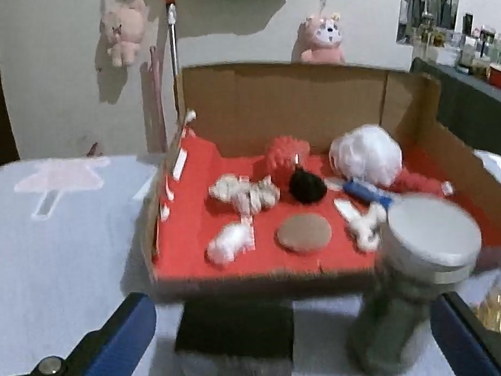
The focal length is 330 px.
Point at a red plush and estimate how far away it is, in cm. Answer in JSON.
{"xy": [286, 152], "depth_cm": 38.8}
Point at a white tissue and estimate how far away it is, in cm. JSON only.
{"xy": [368, 154], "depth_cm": 39.8}
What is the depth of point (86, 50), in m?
1.041
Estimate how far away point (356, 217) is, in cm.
36.8
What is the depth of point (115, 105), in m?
1.195
